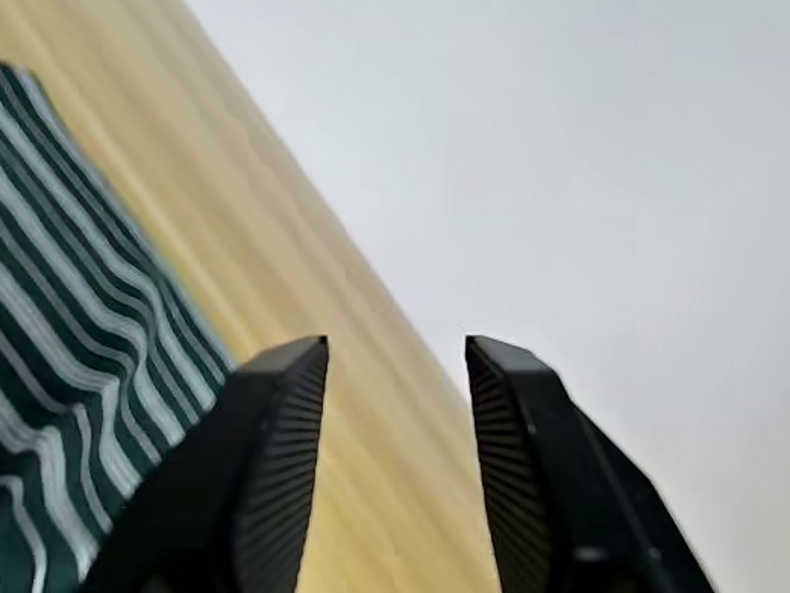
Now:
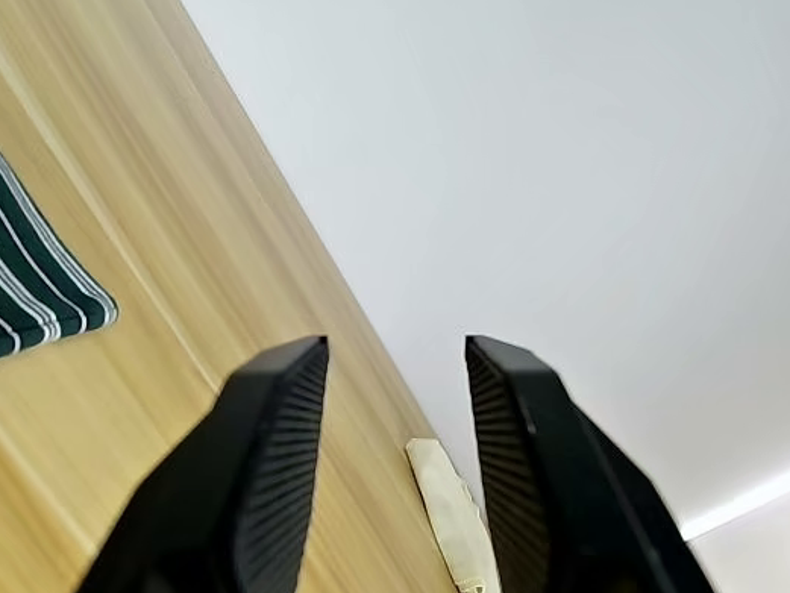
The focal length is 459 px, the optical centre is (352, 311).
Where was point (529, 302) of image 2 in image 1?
[619, 376]
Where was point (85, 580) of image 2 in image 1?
on the gripper
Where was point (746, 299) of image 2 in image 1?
out of view
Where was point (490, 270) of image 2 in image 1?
[571, 347]
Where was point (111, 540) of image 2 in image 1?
on the gripper
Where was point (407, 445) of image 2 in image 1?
hidden
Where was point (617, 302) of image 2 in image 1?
[719, 369]
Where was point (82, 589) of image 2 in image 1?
on the gripper
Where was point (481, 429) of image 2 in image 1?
on the gripper
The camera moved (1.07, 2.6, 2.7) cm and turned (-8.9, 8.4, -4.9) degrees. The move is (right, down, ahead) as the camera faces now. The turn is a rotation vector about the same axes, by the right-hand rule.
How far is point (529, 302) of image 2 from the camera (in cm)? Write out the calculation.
Match in image 1: (619, 376)
Lens distortion: small
With the camera's turn undone = (619, 376) rotated by (8.9, -8.4, 4.9) degrees = (530, 320)
Shift in y = 320 - 302 = 18 px
Pixels from centre = 320 - 311 = 9 px
Depth = (focal length * move down - pixels from centre * move ahead) / shift = (459 * 2.6 - 9 * 2.7) / 18 = (1193.4 - 24.3) / 18 = 1169.1 / 18 = 64.9 cm
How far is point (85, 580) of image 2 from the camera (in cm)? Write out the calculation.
Match in image 1: it moves with the camera, so can't triangulate
Depth by eye ≈ 5.0 cm
